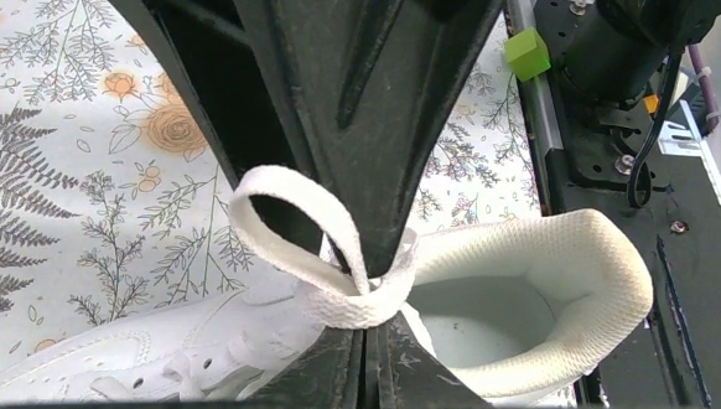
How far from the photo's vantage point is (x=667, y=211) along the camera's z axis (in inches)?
13.79

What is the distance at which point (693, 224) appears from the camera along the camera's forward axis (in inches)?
13.63

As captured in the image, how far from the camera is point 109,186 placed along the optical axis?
0.316 metres

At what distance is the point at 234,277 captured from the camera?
0.292 meters

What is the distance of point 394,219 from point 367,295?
1.9cm

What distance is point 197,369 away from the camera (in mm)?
182

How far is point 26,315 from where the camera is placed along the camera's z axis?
0.874 feet

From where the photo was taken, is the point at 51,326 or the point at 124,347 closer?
the point at 124,347

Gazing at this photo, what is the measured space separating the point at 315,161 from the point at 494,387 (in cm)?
11.7

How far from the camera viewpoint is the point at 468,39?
0.125m

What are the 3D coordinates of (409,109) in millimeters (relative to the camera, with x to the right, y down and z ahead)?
(12, -22, 127)

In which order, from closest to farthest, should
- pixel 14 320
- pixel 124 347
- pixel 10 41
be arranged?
1. pixel 124 347
2. pixel 14 320
3. pixel 10 41

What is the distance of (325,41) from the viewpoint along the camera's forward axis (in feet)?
0.364

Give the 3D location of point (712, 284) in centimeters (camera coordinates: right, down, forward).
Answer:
(22.1, 5.0, 32.1)

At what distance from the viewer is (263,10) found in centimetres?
10.2

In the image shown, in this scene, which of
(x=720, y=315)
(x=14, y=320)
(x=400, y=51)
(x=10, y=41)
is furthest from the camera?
(x=10, y=41)

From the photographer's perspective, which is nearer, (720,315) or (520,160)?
(720,315)

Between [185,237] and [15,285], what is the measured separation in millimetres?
86

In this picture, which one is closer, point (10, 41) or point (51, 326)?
point (51, 326)

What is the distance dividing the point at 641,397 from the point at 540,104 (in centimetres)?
21.8

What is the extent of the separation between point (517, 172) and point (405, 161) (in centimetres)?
25.4

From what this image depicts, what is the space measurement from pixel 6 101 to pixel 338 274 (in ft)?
1.065

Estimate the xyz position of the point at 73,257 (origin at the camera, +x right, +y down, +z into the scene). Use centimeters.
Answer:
(-15.3, 2.8, 28.8)
